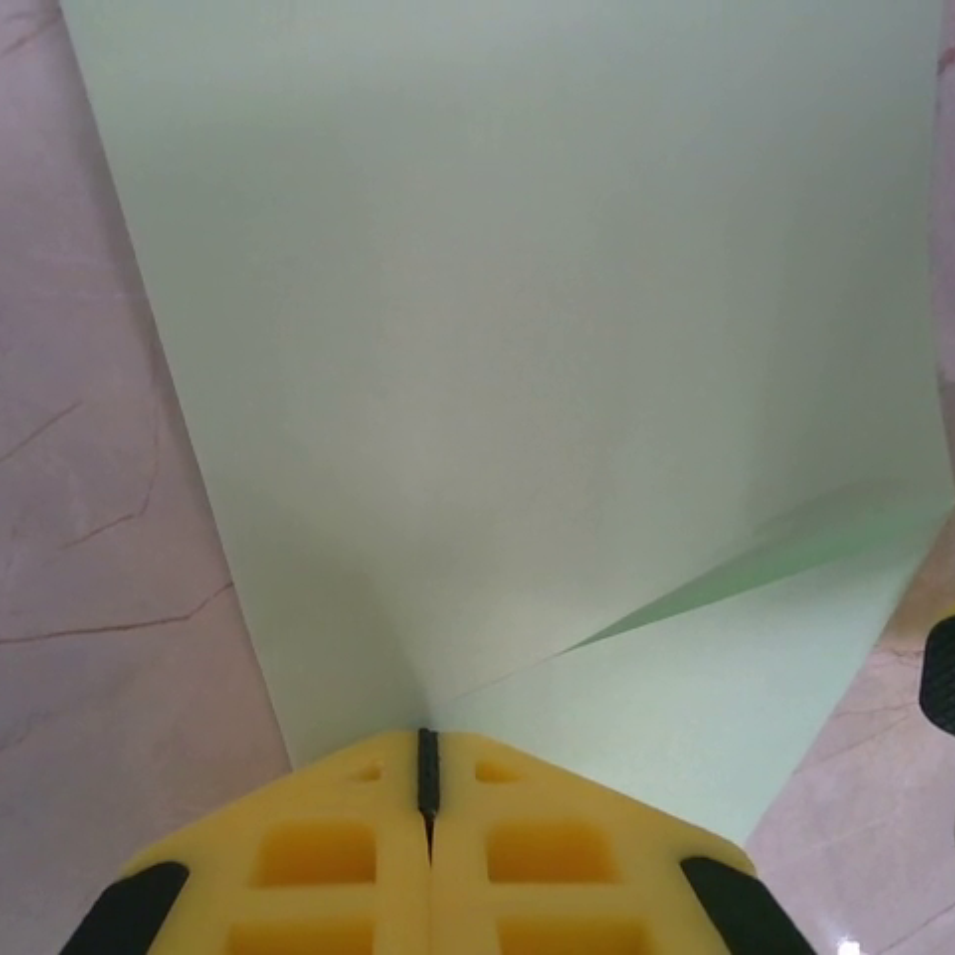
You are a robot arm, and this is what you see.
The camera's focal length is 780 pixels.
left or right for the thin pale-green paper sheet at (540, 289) right
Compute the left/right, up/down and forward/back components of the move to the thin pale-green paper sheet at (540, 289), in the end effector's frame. 12 mm right, then 54 mm up, then 17 mm forward
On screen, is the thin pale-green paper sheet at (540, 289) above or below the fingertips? above
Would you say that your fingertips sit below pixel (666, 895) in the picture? no
